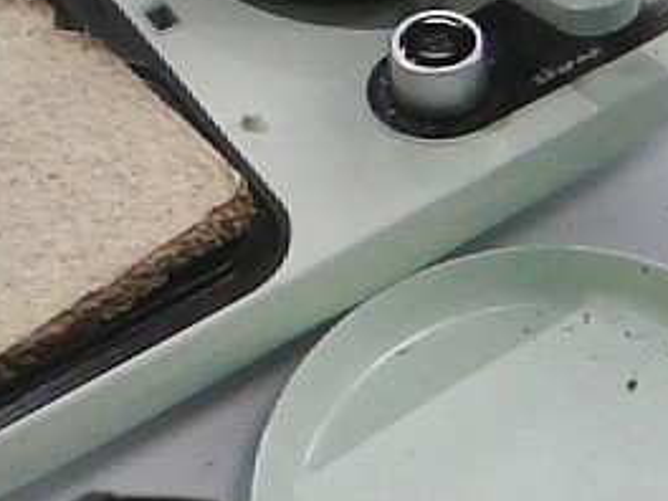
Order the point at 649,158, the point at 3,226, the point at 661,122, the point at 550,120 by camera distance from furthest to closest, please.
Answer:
the point at 649,158
the point at 661,122
the point at 550,120
the point at 3,226

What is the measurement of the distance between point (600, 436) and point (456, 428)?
1.89 inches

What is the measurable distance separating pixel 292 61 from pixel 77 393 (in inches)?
5.82

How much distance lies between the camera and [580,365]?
41.8 centimetres

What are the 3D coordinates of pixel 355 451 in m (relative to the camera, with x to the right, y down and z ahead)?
(0.007, 0.066, 0.408)

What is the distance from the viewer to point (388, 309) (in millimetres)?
425

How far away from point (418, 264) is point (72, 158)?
0.116 m

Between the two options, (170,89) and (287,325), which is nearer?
(287,325)

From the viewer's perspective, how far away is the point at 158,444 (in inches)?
16.65

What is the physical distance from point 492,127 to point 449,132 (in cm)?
1.5

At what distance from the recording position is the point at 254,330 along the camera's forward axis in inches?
15.56

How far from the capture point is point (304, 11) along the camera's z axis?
0.467m

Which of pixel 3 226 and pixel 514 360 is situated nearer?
pixel 3 226

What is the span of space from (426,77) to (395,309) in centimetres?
7.9

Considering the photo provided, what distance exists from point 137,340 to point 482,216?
12.3cm

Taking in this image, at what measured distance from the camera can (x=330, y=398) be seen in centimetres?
41.6

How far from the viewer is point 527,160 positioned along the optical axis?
1.360ft

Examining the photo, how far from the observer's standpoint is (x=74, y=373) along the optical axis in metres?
0.371

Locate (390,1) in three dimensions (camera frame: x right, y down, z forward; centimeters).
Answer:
(2.1, -9.2, 46.5)

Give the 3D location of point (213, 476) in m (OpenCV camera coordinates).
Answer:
(-0.039, 0.075, 0.414)

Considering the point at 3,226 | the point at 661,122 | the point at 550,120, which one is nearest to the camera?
the point at 3,226

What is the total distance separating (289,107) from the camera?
434 millimetres

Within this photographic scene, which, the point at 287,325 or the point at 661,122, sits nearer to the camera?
the point at 287,325
